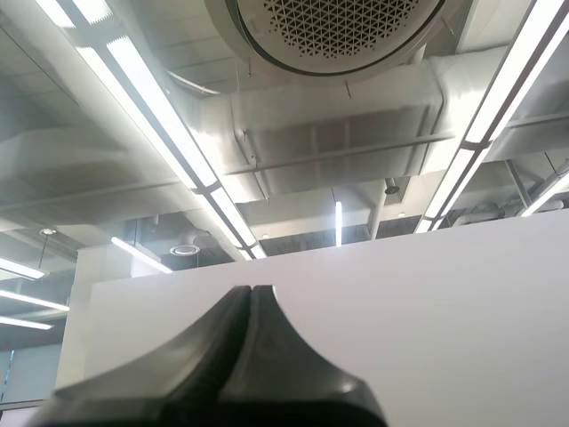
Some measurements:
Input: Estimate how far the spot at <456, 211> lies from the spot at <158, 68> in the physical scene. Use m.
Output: Approximately 4.4 m.
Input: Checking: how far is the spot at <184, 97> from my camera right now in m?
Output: Approximately 2.3 m.
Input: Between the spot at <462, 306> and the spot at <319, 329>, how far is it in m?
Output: Approximately 0.3 m.
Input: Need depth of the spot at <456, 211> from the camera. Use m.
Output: Approximately 5.0 m.
